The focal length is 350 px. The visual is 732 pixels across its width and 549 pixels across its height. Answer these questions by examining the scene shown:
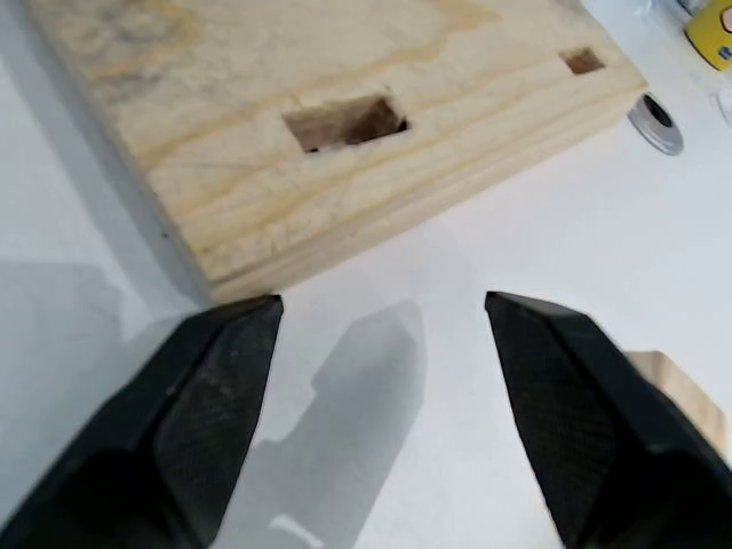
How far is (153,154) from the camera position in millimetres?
82

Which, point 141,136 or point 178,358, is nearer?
point 178,358

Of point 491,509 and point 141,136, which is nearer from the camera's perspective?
point 141,136

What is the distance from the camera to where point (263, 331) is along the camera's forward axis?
0.087m

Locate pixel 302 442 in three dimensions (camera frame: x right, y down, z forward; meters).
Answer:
(-0.018, 0.040, 0.090)

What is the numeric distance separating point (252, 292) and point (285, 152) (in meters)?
0.038

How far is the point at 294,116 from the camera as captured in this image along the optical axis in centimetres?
9.8

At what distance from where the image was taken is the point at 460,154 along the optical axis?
0.112 m

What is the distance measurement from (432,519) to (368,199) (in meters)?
0.090

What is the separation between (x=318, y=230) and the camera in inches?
3.46

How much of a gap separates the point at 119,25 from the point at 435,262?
0.113 meters

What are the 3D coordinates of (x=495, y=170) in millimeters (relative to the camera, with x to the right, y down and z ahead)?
(47, -45, 132)

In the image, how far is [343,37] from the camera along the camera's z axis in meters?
0.112

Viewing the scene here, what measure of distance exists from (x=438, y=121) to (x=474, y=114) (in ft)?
0.052

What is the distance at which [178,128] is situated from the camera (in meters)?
0.086

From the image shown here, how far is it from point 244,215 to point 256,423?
0.168 feet

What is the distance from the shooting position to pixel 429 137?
4.31 inches

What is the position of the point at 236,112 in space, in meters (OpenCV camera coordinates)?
(-0.036, -0.046, 0.091)

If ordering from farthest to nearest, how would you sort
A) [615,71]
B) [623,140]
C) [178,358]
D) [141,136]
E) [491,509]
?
1. [623,140]
2. [615,71]
3. [491,509]
4. [141,136]
5. [178,358]

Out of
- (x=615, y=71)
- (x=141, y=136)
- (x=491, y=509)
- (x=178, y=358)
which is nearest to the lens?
(x=178, y=358)

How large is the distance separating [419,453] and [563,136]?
0.474 ft

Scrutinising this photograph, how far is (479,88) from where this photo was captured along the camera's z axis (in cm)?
12.6

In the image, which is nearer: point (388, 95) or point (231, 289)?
point (231, 289)
